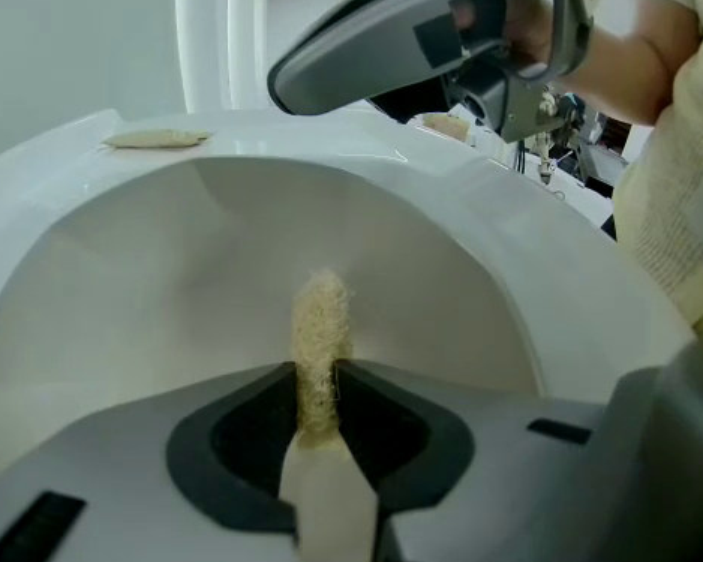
the spot at pixel x=478, y=78 vs the pan at x=122, y=316 farther: the pan at x=122, y=316
the spot at pixel x=489, y=291 depth from viewpoint: 12 cm
3D dist the pan at x=122, y=316 to the spot at pixel x=408, y=303: 21 cm
the spot at pixel x=150, y=173 depth: 11 cm
d(the spot at pixel x=489, y=364, the spot at pixel x=418, y=275): 7 cm
